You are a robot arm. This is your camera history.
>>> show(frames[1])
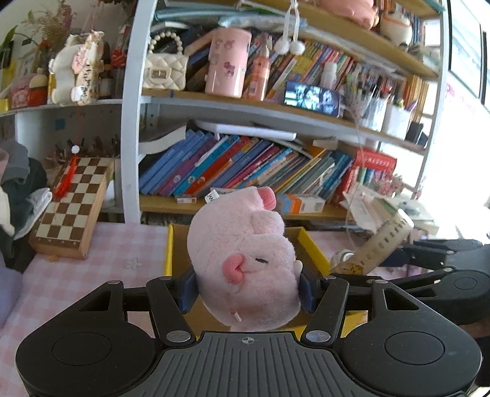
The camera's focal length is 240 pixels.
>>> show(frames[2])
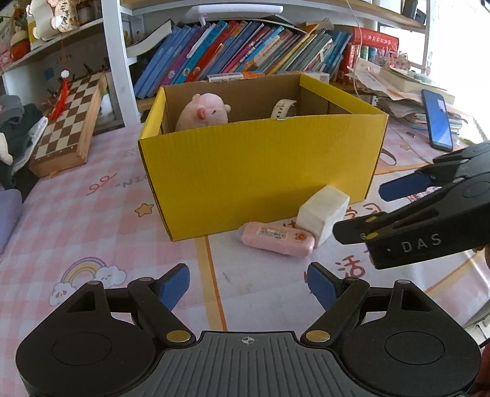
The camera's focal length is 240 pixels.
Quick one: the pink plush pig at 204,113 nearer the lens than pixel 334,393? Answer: No
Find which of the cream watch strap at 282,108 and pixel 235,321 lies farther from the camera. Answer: cream watch strap at 282,108
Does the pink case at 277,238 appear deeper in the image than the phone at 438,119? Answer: No
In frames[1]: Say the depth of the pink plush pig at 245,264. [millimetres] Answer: 109
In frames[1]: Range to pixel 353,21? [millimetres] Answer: 455
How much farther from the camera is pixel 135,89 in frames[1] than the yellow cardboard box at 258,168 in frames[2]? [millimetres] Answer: 231
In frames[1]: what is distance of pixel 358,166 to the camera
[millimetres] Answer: 773
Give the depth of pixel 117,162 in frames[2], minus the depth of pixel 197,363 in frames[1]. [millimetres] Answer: 337
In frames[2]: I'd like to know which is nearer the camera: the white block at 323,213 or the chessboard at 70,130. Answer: white block
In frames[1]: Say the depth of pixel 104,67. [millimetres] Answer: 464
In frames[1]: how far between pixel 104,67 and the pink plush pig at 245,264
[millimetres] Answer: 630
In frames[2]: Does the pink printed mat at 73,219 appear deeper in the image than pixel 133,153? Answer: No
